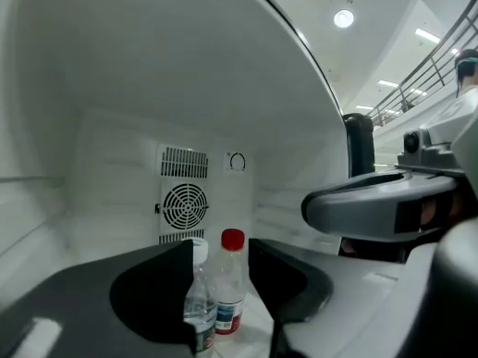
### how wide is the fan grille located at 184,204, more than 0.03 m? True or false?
true

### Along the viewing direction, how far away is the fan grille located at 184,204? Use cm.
~23 cm

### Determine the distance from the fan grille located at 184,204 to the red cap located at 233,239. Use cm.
~10 cm

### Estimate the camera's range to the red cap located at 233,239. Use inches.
~7 in

